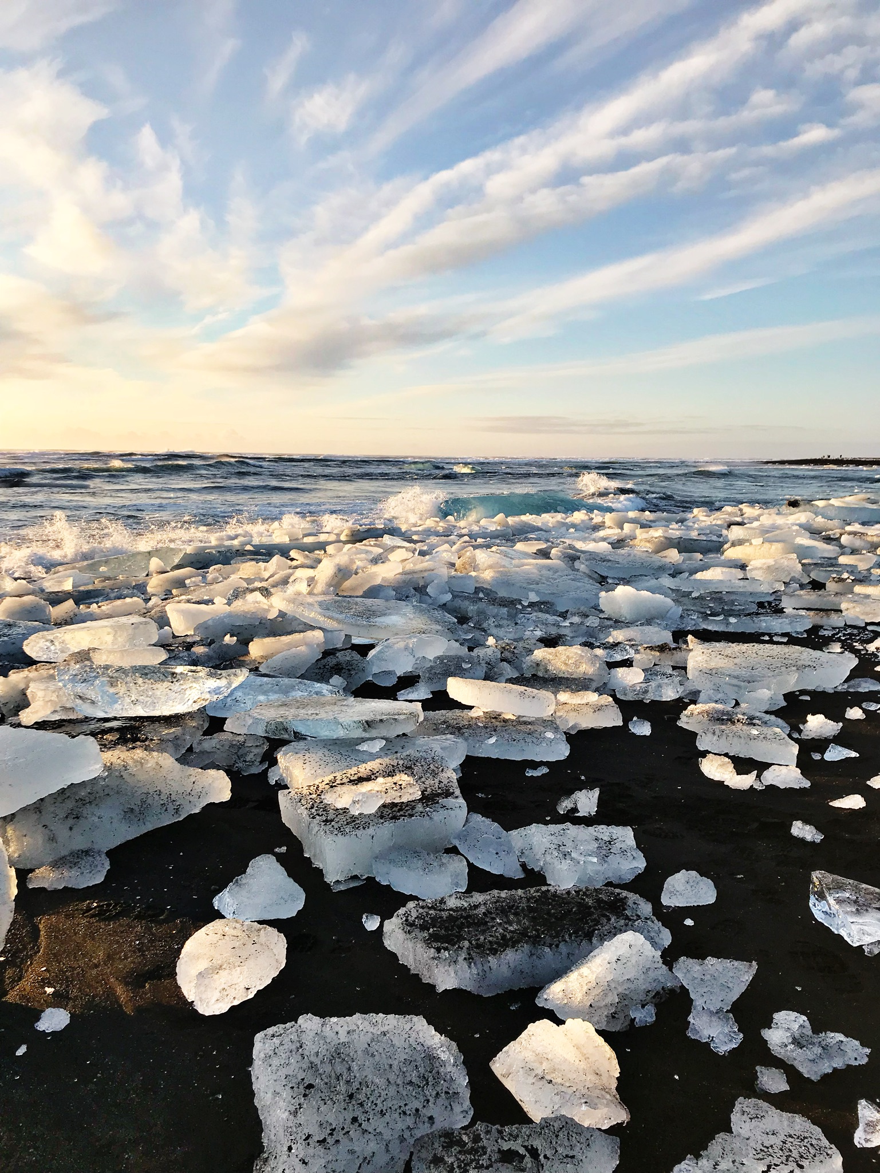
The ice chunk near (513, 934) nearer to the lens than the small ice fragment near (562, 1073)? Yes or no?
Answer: No.
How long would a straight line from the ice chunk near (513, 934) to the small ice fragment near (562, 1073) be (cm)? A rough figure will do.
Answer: Straight line: 40 cm.
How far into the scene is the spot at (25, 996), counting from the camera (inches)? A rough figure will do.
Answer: Estimated at 75 in.
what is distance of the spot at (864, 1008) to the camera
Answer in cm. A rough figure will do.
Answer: Somewhere near 186 cm.
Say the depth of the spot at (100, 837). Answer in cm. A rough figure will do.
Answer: Maybe 251 cm.
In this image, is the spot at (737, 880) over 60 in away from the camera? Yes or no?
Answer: Yes.
